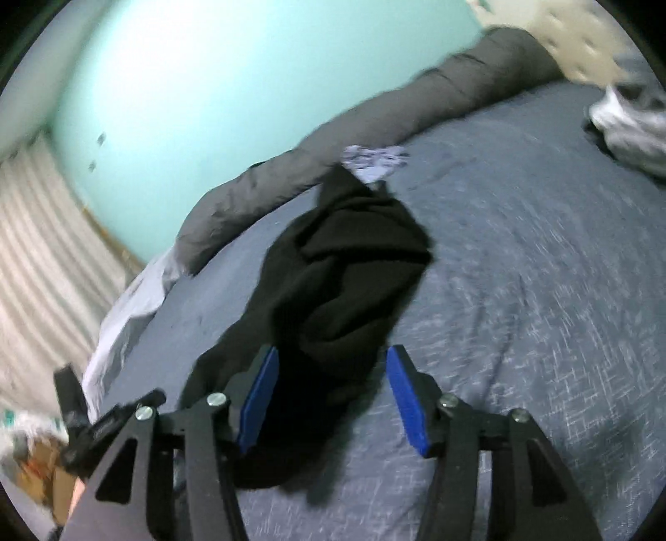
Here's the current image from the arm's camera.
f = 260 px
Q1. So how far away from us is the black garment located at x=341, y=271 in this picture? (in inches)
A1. 10.4in

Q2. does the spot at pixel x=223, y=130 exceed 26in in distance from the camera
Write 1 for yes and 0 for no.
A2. 1

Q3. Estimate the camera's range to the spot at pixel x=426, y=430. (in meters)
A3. 0.070m

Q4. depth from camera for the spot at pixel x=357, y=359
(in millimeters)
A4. 220mm

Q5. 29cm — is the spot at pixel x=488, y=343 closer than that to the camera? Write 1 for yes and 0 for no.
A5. 1

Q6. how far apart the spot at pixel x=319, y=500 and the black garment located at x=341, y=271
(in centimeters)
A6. 22.1cm

